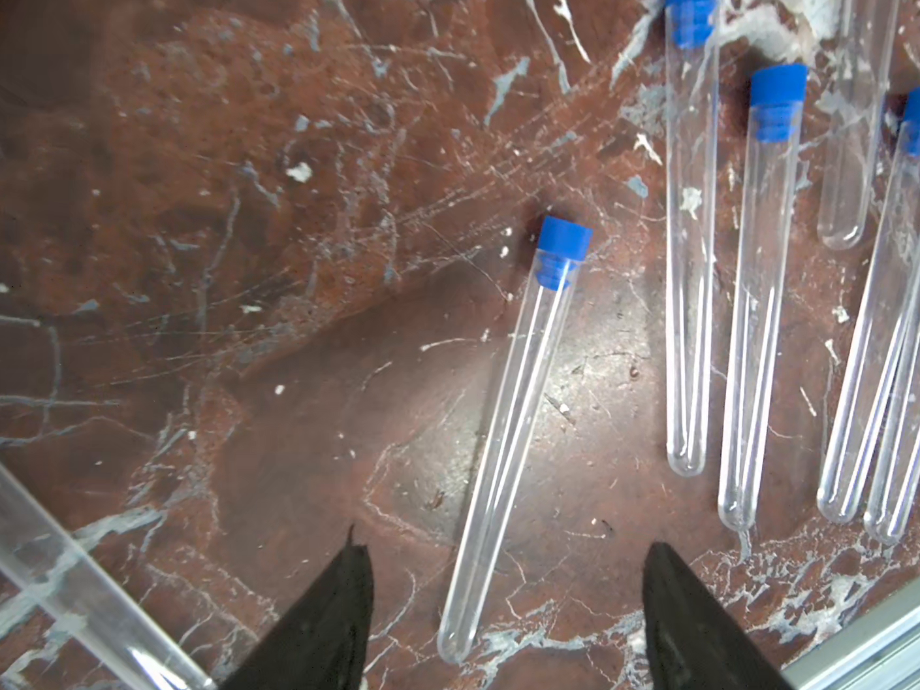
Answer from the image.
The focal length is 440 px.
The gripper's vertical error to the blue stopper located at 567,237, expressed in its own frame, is 4.8cm up.
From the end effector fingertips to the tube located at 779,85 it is 15.1cm.
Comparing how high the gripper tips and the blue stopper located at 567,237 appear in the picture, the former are lower.
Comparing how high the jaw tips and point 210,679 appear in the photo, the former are higher.
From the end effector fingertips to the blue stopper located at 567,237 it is 8.5cm.
